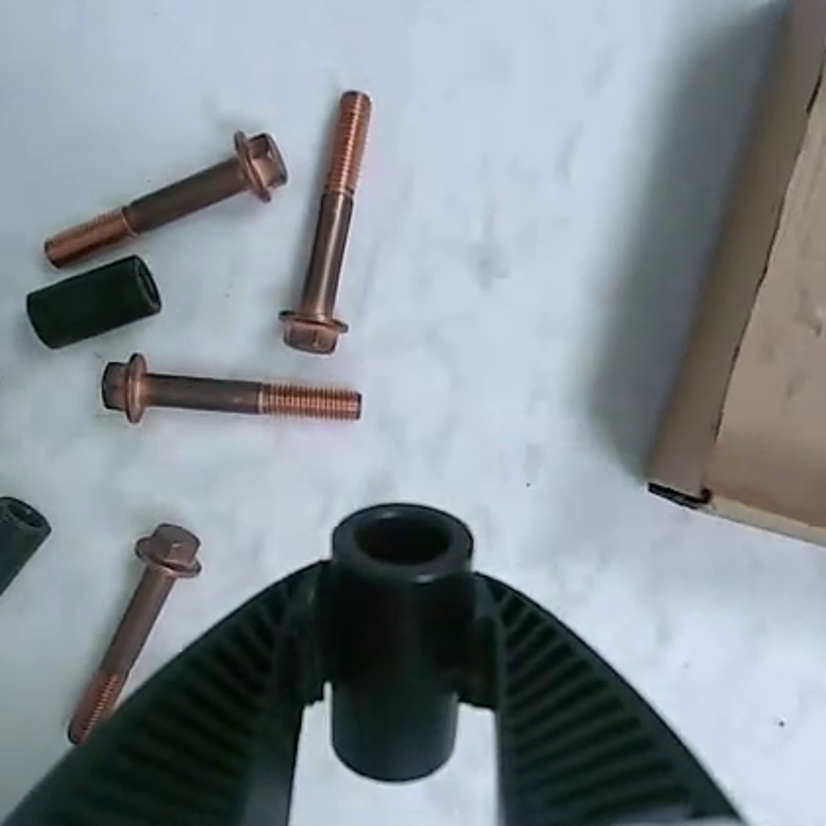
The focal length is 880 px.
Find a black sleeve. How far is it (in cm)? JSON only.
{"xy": [402, 650], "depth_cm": 12.2}
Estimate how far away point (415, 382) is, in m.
0.257
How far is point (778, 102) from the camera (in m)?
0.226
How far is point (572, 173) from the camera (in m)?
0.251
